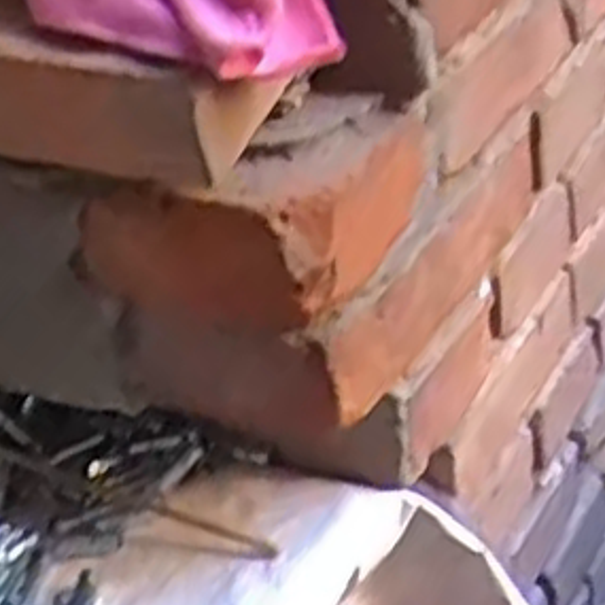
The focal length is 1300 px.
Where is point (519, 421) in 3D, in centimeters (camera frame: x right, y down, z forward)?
(13.3, 7.3, 78.6)

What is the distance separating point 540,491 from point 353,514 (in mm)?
245

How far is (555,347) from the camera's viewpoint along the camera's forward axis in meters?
0.821

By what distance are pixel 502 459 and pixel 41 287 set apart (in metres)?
0.314

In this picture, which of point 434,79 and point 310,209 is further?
point 434,79

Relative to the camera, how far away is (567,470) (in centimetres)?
87.3

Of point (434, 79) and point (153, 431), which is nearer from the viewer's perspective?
point (434, 79)

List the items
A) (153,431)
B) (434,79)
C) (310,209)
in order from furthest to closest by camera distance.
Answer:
(153,431) → (434,79) → (310,209)

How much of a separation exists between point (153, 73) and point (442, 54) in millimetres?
158

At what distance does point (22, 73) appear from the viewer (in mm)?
522

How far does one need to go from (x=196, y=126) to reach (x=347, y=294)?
0.102 meters

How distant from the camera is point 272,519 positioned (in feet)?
2.065

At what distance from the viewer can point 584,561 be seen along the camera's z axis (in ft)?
3.145

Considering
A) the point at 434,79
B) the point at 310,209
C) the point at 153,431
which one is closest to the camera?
the point at 310,209

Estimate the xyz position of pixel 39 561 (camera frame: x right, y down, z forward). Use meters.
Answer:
(-0.128, 0.126, 0.641)

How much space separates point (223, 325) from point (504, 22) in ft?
0.702

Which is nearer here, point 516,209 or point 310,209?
point 310,209

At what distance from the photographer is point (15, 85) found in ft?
1.731

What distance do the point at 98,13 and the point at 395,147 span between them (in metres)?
0.141

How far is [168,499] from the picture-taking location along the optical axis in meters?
0.649

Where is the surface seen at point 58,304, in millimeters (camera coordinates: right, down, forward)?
(-110, 1, 594)

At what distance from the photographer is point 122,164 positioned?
0.532 m

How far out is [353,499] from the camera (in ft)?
2.074
